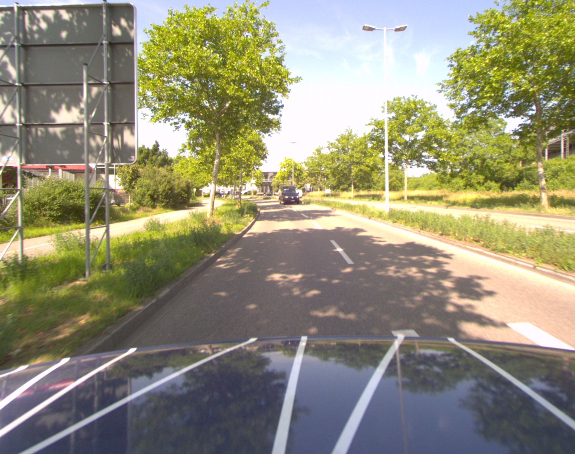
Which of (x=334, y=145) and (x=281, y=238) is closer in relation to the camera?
(x=281, y=238)

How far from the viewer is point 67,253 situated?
7591mm

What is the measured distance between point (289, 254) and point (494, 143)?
44.0m

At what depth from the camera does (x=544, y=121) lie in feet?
44.5

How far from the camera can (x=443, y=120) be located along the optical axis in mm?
26316

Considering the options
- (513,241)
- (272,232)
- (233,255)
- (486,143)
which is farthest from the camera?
(486,143)

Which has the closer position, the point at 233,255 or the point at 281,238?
the point at 233,255

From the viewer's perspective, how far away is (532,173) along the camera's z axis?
41.0m

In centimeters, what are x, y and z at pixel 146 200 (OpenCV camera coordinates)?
(-1245, -248, 2617)

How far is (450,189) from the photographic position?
143ft

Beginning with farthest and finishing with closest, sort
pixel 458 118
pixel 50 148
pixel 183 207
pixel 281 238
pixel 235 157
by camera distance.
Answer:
pixel 183 207
pixel 235 157
pixel 458 118
pixel 281 238
pixel 50 148

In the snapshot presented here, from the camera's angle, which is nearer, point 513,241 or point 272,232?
point 513,241

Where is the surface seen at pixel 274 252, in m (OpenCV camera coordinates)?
(-0.33, 0.71, 8.33)

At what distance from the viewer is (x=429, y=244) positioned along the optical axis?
844 cm

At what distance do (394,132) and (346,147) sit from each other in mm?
13904

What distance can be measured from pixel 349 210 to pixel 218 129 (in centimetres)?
1012

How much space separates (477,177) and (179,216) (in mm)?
43108

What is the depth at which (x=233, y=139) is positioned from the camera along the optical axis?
13.5 m

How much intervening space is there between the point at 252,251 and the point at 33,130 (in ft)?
18.2

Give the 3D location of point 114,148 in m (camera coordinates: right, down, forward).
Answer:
(-3.30, -1.53, 5.55)

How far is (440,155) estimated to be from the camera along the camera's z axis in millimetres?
27247

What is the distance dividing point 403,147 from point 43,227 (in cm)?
2955

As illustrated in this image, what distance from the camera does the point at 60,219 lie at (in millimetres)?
14837
